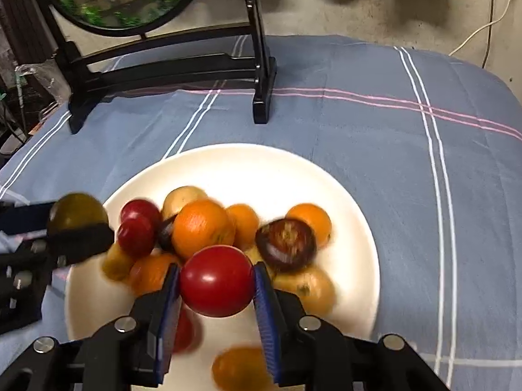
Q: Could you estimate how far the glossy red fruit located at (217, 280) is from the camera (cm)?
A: roughly 10.4 centimetres
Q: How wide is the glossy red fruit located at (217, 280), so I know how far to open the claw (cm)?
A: roughly 3.0 centimetres
